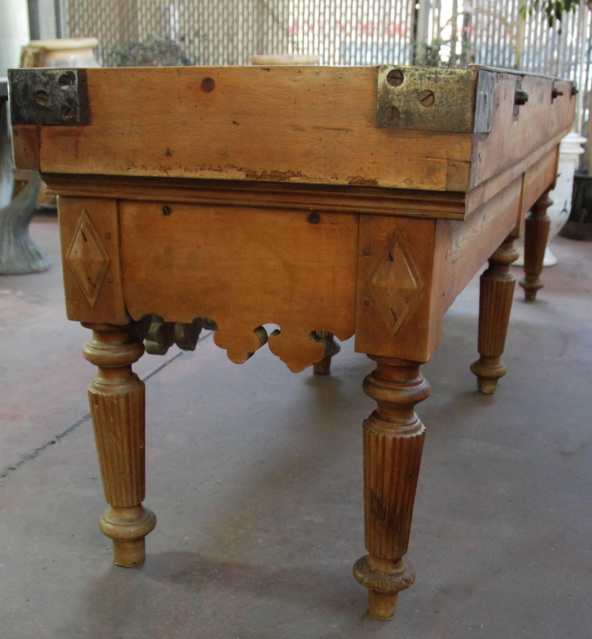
Measured from the camera, the carved diamond inlay @ <396, 284> is 185 cm away.
Measured from the camera, the tarnished brass plate @ <433, 98> is 173 cm away.
Measured from the camera, the butcher block table is 192 cm away.
